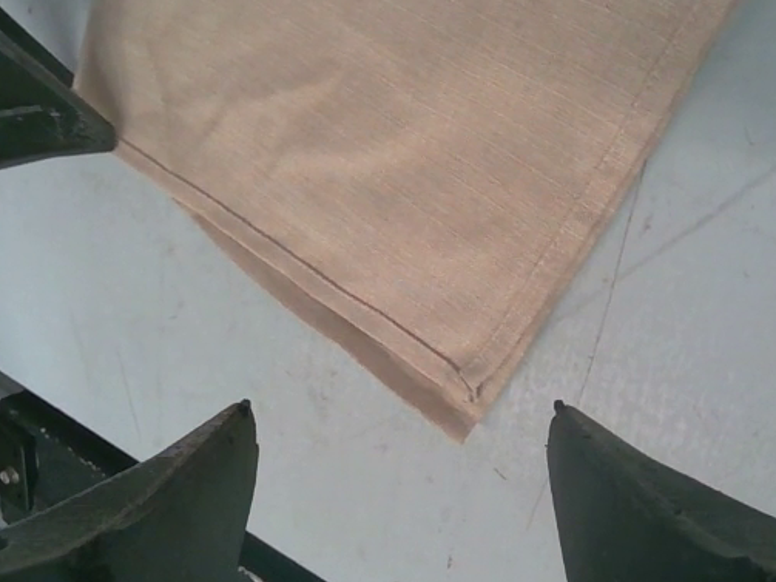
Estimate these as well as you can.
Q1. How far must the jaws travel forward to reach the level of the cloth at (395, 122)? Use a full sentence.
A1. Counting only the direction the gripper points, the cloth at (395, 122) is ahead of the jaw tips by 14.1 cm.

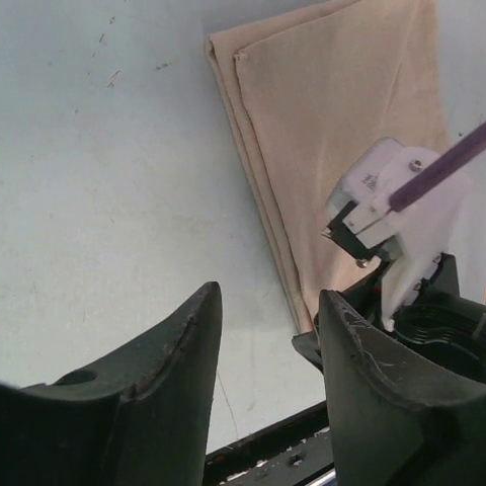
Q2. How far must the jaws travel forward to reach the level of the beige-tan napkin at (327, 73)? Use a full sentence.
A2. Counting only the direction the gripper points, the beige-tan napkin at (327, 73) is ahead of the jaw tips by 23.1 cm.

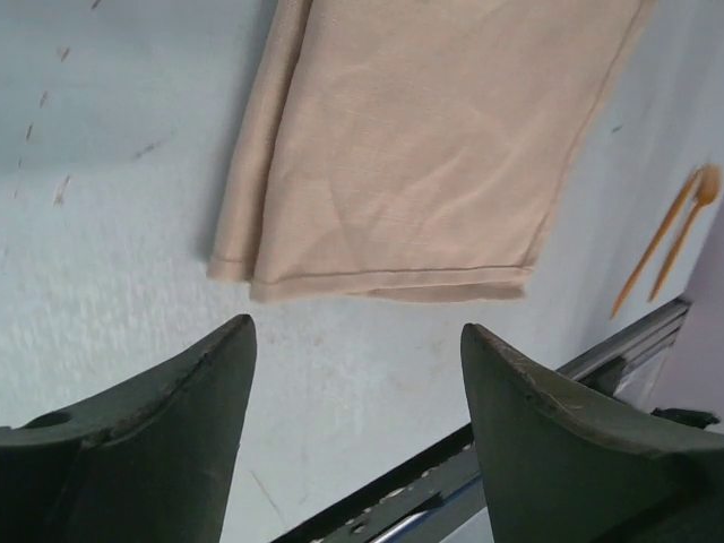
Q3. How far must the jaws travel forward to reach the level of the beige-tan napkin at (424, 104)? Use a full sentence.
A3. Counting only the direction the gripper points, the beige-tan napkin at (424, 104) is ahead of the jaw tips by 14.2 cm.

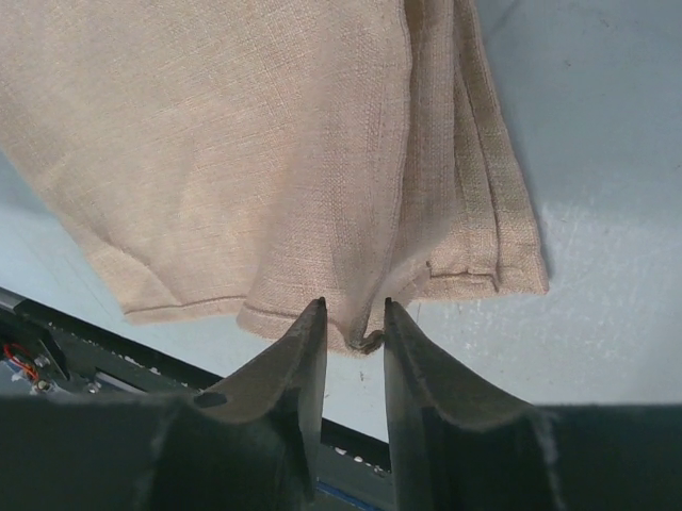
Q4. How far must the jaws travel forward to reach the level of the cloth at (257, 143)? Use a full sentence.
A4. Counting only the direction the gripper points, the cloth at (257, 143) is ahead of the jaw tips by 7.0 cm.

